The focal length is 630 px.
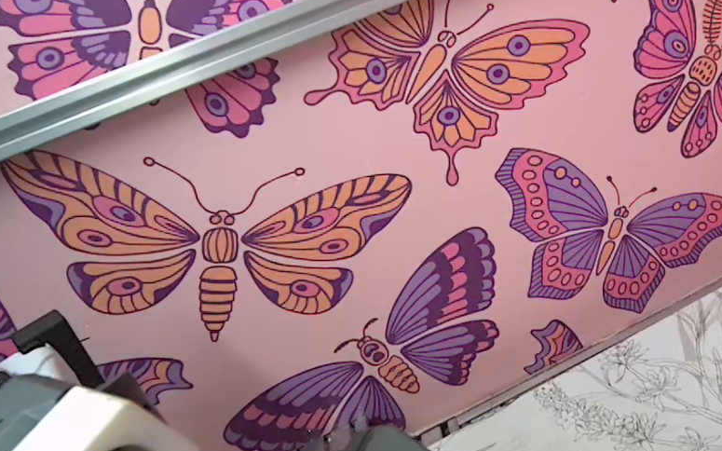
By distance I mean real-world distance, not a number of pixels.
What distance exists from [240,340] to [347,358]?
0.103 meters

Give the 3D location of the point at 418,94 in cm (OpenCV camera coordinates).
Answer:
(5.9, -11.6, 59.6)

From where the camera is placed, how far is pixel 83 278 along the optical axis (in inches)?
25.42

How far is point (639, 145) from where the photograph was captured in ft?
2.036

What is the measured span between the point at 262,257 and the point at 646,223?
401 millimetres

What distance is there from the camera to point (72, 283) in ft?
2.121

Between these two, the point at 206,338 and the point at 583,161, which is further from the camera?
the point at 206,338

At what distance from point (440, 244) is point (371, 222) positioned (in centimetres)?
7.3

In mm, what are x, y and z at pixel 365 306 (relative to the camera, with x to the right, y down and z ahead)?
(13, 75, 666)

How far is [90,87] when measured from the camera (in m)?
0.568

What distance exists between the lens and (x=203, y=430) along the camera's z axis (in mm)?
702

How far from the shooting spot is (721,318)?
1.836 ft

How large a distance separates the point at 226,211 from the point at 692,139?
478 mm

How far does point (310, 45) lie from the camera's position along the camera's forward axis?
58.1cm

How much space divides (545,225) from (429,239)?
123mm

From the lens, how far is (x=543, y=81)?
1.952 ft

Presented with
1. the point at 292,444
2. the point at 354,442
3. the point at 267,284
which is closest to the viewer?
the point at 354,442

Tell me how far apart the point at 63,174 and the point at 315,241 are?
0.686 feet

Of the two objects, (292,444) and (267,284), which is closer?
(267,284)

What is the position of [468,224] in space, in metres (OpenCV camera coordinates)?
(0.113, -0.002, 0.640)

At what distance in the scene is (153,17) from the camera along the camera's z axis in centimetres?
57.6

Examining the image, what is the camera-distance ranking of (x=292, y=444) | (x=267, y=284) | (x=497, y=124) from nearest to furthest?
(x=497, y=124)
(x=267, y=284)
(x=292, y=444)
